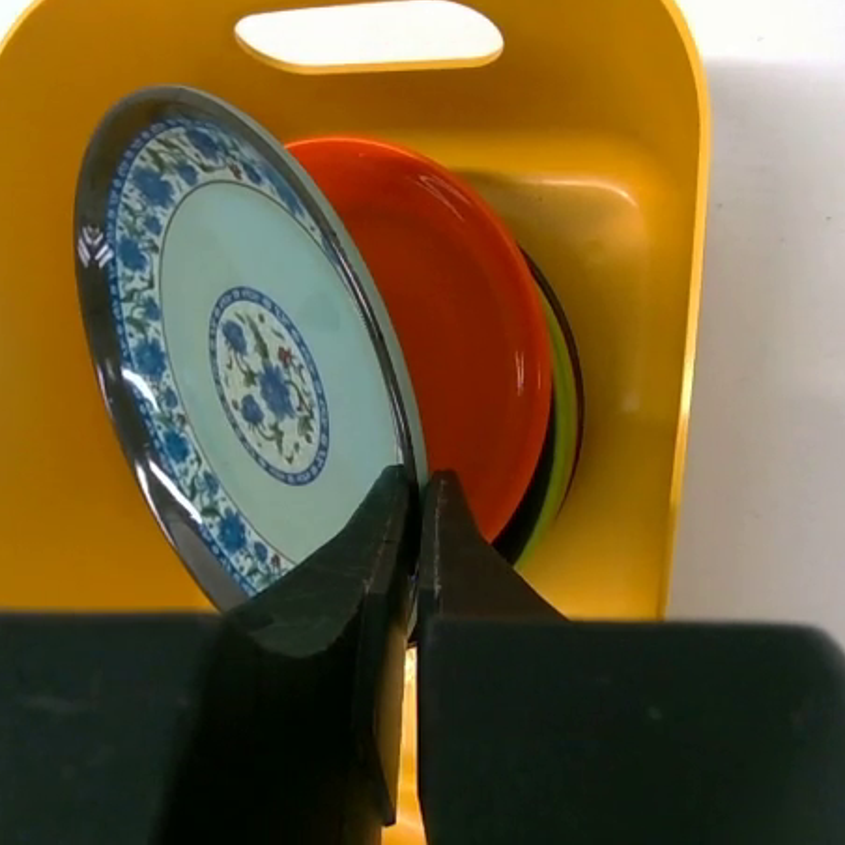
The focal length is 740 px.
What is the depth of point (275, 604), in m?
0.079
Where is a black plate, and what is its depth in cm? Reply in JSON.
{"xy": [535, 501], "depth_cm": 21.6}
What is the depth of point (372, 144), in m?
0.223
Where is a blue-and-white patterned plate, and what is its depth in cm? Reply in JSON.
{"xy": [238, 350], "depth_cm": 19.2}
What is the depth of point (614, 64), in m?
0.181
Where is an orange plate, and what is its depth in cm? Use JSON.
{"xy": [453, 322], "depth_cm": 22.0}
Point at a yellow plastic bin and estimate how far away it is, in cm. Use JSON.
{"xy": [658, 229], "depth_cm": 24.2}
